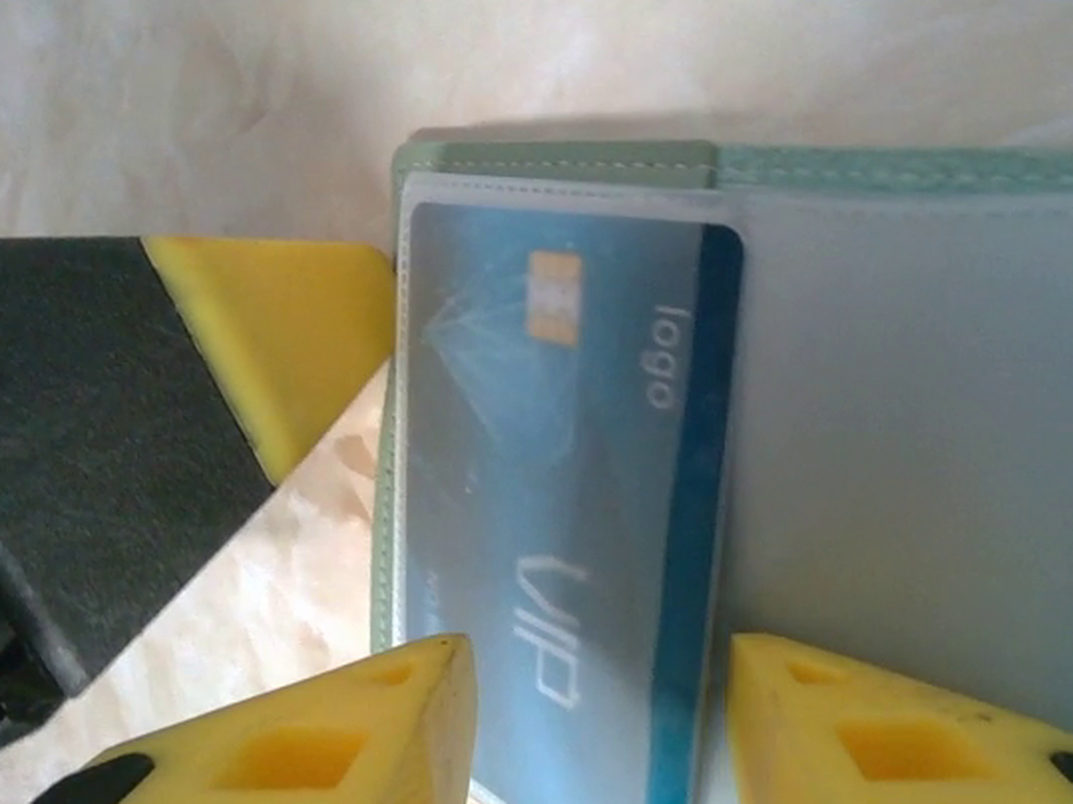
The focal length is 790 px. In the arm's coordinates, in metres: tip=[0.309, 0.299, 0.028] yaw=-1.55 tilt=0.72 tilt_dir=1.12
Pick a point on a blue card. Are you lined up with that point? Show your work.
Blue card: at (558, 488)
Going straight down, the gripper lands at: (659, 634)
Error right in the picture: about -0.017 m
Error up in the picture: about 0.017 m
Picture right, in the arm's axes = (cos(yaw), sin(yaw)) = (cos(-1.55), sin(-1.55)) = (0.021, -1.000)
Picture up, in the arm's axes = (-sin(yaw), cos(yaw)) = (1.000, 0.021)
Move = error right * picture right + error up * picture up = -0.017 * (0.021, -1.000) + 0.017 * (1.000, 0.021) = (0.017, 0.017) m
Target = tip + move = (0.309, 0.299) + (0.017, 0.017) = (0.326, 0.316) m
Length of the move = sqrt(0.017^2 + 0.017^2) = 0.024 m
Lined up (within 0.02 m)? 0.024 >= 0.02, so no
